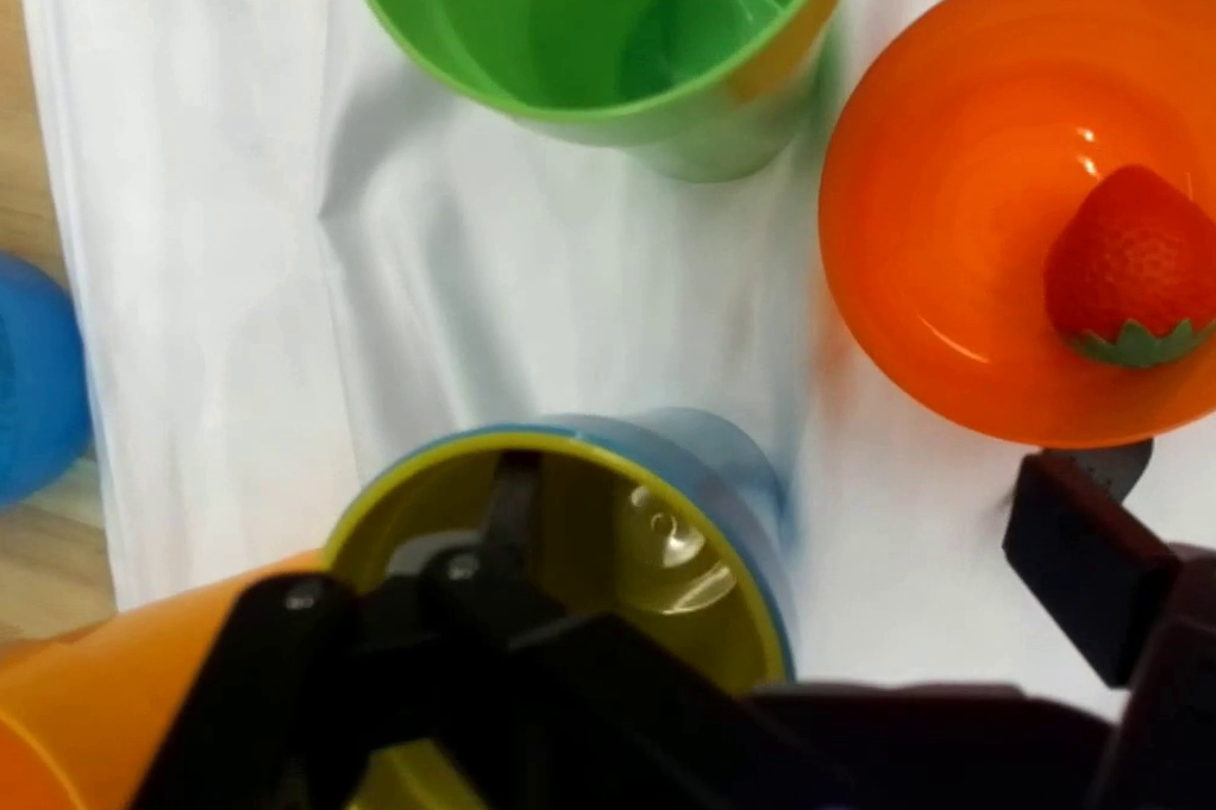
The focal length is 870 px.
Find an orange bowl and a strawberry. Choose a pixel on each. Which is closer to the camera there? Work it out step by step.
Orange bowl: at (1079, 68), depth ≈ 24.0 cm
Strawberry: at (1138, 262), depth ≈ 21.4 cm
Comparison: 21.4 < 24.0
Closer: strawberry
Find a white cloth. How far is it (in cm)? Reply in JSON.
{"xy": [381, 274], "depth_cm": 30.5}
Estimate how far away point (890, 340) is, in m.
0.24
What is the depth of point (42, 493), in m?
0.35
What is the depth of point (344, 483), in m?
0.32
